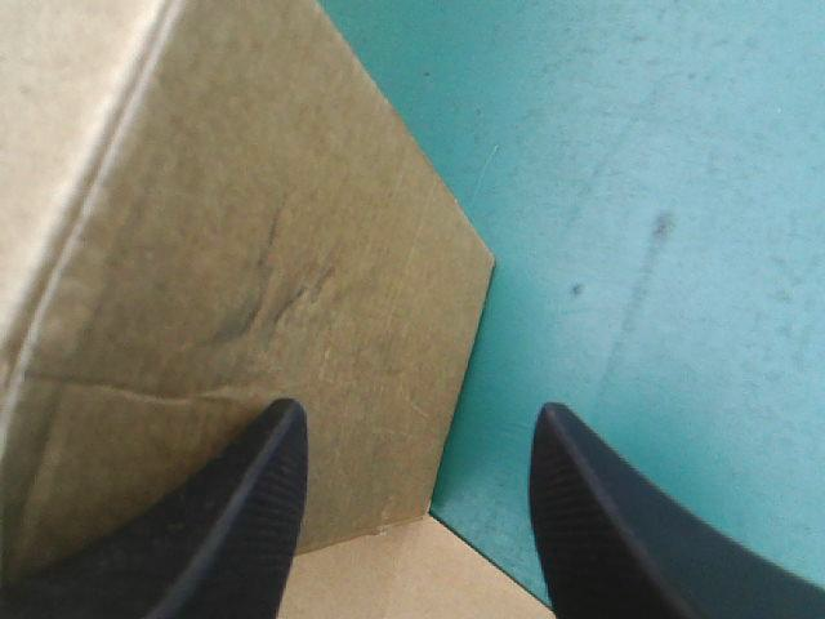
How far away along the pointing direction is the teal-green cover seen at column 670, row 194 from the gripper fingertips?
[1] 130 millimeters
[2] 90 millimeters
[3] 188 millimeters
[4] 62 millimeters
1
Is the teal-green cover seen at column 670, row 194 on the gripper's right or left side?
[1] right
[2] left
1
